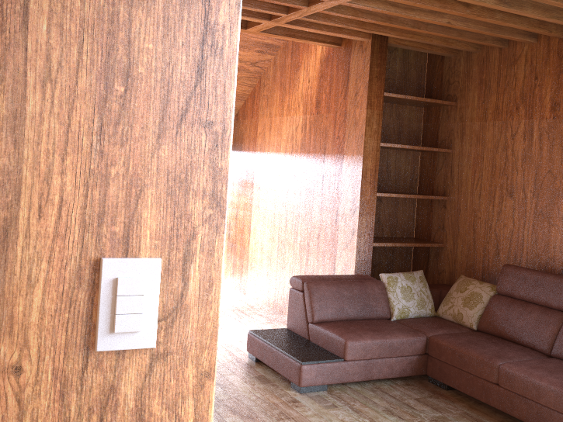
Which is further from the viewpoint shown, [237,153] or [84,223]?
[237,153]

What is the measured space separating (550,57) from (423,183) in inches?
62.4

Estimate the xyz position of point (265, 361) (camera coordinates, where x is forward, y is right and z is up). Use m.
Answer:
(4.43, -0.10, -0.96)

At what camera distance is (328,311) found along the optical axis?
4.55 m

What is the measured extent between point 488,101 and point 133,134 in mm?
4536

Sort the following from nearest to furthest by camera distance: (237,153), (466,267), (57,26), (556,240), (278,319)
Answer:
(57,26)
(556,240)
(466,267)
(278,319)
(237,153)

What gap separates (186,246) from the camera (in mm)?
993

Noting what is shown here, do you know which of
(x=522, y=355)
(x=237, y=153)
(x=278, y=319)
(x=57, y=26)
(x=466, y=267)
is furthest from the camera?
(x=237, y=153)

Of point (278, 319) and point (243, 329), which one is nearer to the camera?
point (243, 329)

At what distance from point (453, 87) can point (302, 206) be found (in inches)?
63.2

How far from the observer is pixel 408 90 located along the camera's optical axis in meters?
5.69

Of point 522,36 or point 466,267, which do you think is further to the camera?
point 466,267

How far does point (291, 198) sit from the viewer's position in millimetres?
6088

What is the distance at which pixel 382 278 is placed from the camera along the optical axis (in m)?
4.89

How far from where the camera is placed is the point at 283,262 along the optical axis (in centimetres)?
619

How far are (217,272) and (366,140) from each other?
4157 millimetres

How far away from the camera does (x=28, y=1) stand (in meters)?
0.87

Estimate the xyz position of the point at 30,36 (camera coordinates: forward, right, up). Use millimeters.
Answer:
(877, -316, 220)

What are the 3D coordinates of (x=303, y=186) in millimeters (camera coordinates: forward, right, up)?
(5895, 187, 210)

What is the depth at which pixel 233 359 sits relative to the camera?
4.66 m

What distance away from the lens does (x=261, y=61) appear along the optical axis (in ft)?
21.5

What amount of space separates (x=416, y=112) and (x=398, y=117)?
0.19 meters

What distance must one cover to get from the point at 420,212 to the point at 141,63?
503 centimetres
